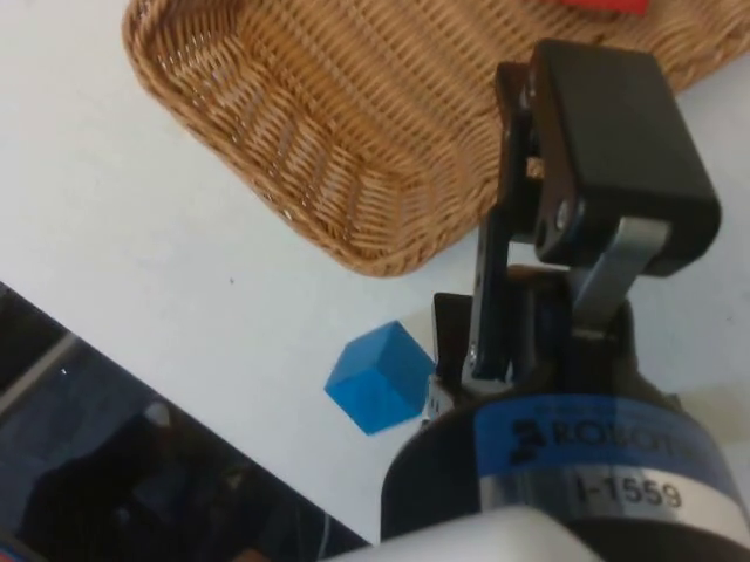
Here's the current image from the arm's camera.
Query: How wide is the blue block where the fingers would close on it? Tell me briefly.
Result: 6.8 centimeters
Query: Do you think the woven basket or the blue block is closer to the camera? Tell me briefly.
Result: The woven basket.
